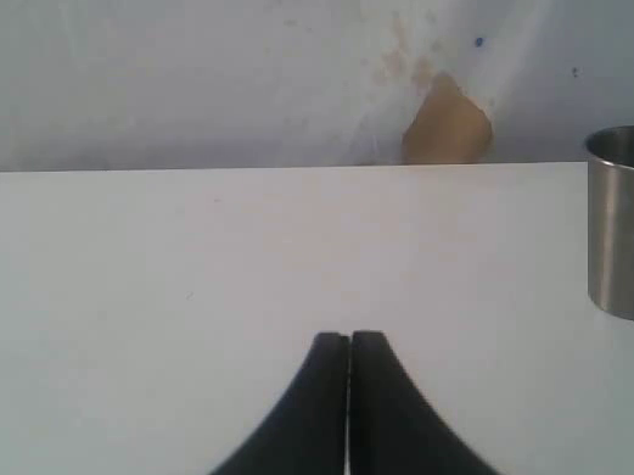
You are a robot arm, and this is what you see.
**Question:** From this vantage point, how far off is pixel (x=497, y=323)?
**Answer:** approx. 427 mm

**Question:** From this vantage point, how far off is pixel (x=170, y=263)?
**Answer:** approx. 538 mm

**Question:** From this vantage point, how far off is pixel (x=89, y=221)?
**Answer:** approx. 629 mm

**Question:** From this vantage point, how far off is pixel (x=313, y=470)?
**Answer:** approx. 71 mm

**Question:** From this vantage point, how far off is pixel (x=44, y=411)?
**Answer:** approx. 388 mm

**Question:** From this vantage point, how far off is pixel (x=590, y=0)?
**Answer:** approx. 628 mm

